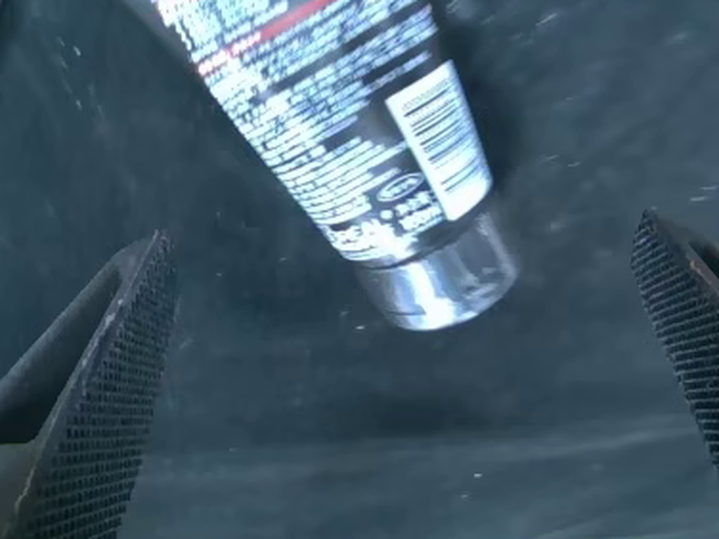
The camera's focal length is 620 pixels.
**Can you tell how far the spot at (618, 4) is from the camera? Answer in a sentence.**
It's about 182 mm away.

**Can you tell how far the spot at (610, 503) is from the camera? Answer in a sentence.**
It's about 379 mm away.

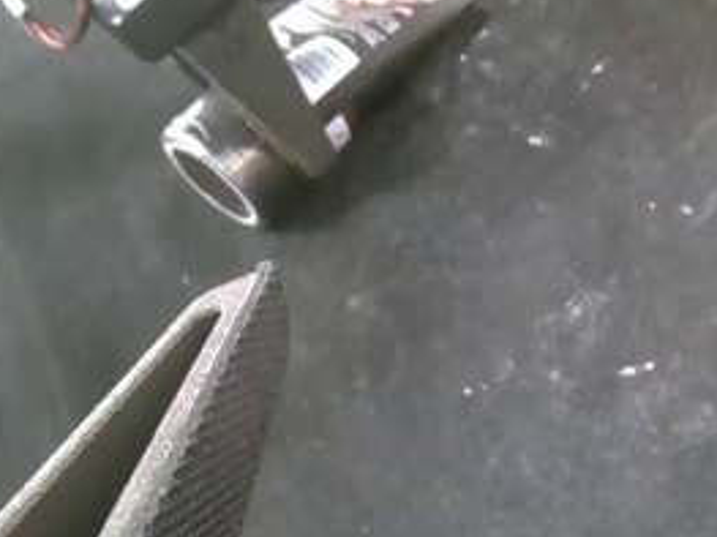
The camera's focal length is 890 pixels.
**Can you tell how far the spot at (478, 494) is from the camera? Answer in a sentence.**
It's about 259 mm away.

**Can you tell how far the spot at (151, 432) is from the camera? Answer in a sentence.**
It's about 117 mm away.

